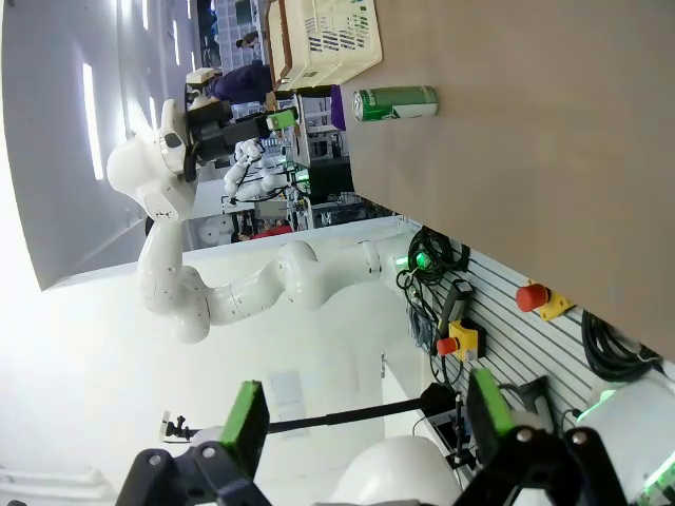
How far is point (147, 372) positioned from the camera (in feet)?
4.925

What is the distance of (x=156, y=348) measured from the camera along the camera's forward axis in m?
1.492

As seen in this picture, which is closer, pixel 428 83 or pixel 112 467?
pixel 428 83

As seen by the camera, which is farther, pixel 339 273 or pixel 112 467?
pixel 112 467

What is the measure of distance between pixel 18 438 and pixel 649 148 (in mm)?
2620

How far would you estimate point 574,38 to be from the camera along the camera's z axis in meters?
0.286

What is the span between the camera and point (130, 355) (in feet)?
4.884

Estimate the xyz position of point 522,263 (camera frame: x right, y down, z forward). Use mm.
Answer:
(272, -3, 492)

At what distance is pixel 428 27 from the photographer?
59.0 centimetres

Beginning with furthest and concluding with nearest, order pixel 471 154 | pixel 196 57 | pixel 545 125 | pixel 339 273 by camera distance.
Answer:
pixel 196 57, pixel 339 273, pixel 471 154, pixel 545 125

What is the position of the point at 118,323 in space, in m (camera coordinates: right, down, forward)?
(-0.898, 0.249, 1.468)

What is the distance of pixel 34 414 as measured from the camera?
1.488 metres

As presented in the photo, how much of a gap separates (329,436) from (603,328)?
145.9 centimetres

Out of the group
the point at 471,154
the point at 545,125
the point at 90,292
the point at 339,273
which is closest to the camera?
the point at 545,125

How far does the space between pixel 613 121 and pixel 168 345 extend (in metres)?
1.609

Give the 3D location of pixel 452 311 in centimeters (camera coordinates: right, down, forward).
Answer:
(28.2, 10.5, 83.5)

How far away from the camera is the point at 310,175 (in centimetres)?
269.1

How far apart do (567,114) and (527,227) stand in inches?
6.79

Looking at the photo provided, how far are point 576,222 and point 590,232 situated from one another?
2.3cm

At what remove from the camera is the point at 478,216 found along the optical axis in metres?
0.599

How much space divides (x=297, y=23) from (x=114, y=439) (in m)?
1.857

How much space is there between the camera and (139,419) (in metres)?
1.523

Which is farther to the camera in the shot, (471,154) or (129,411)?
(129,411)
